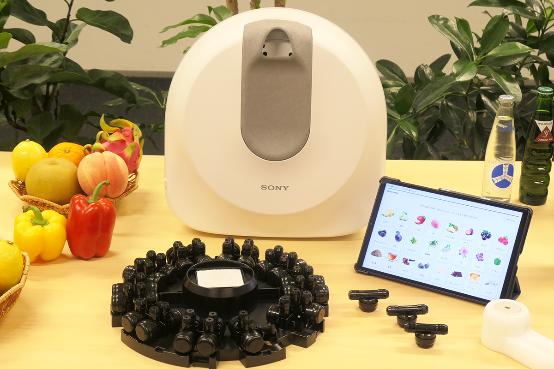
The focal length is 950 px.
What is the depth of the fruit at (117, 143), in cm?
180.4
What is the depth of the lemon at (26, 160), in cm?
175.6
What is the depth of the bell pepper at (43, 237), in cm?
152.8
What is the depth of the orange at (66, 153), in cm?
177.9
